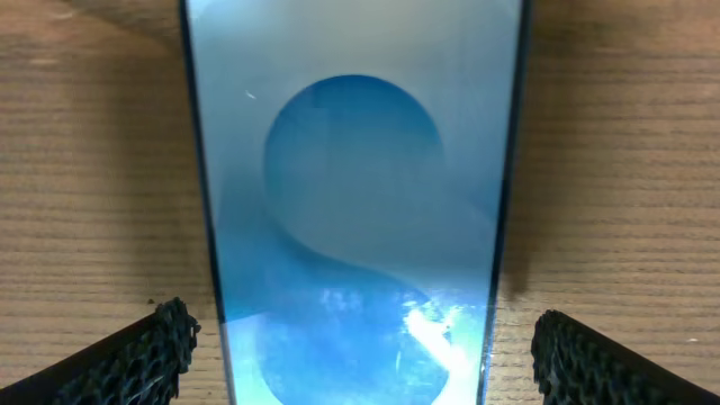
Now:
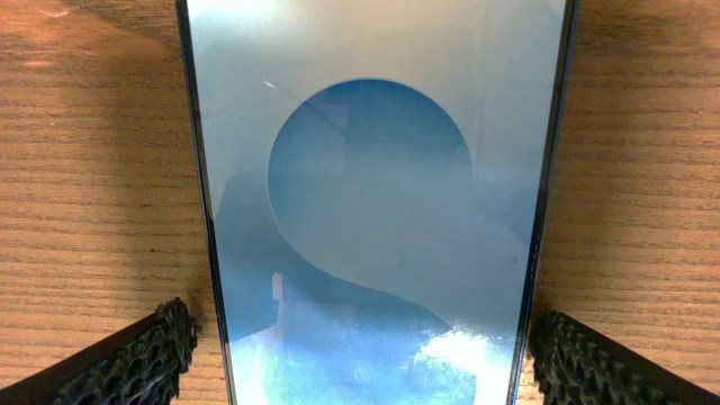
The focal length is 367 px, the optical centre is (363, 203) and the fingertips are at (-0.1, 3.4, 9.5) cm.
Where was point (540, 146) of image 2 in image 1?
[503, 132]
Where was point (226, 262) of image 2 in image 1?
[225, 244]
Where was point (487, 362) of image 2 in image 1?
[463, 330]
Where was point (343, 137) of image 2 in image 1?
[328, 132]
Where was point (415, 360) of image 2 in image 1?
[399, 331]
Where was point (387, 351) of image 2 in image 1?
[374, 325]
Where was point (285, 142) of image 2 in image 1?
[275, 138]
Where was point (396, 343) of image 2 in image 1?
[382, 317]
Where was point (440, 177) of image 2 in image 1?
[416, 162]
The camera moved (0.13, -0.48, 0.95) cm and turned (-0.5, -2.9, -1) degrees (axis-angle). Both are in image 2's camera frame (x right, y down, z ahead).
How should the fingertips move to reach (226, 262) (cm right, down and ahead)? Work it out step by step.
In image 1: (225, 244)
Lens distortion: small
With the camera's turn undone = (225, 244) rotated by (0.5, 2.9, 1) degrees = (245, 238)
Parallax in y = 238 − 262 = -24 px
Pixels from centre = 238 − 203 = 35 px
Depth = (focal length × move down − pixels from centre × move ahead) ÷ parallax = (367 × (-0.48) − 35 × 0.95) ÷ (-24) = (-176.16 − 33.25) ÷ (-24) = -209.41 ÷ (-24) = 8.7 cm
Right of the camera = (x − centre x) × depth ÷ focal length = (226 − 363) × 8.7 ÷ 367 = -3.2 cm
Down from the camera = (y − centre y) × depth ÷ focal length = (262 − 203) × 8.7 ÷ 367 = 1.4 cm
From the fingertips = (right, down, depth) − fingertips = (-3.2, 1.4, 8.7) − (-0.1, 3.4, 9.5) = (-3.1, -2.0, -0.8) cm
Between the fingers? no
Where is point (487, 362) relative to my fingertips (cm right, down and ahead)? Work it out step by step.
In image 1: (463, 330)
Lens distortion: small
With the camera's turn undone = (463, 330) rotated by (0.5, 2.9, 1) degrees = (481, 330)
Parallax in y = 330 − 362 = -32 px
Pixels from centre = 330 − 203 = 127 px
Depth = (focal length × move down − pixels from centre × move ahead) ÷ parallax = (367 × (-0.48) − 127 × 0.95) ÷ (-32) = (-176.16 − 120.65) ÷ (-32) = -296.81 ÷ (-32) = 9.3 cm
Right of the camera = (x − centre x) × depth ÷ focal length = (487 − 363) × 9.3 ÷ 367 = 3.1 cm
Down from the camera = (y − centre y) × depth ÷ focal length = (362 − 203) × 9.3 ÷ 367 = 4.0 cm
From the fingertips = (right, down, depth) − fingertips = (3.1, 4.0, 9.3) − (-0.1, 3.4, 9.5) = (3.2, 0.6, -0.2) cm
Between the fingers? maybe
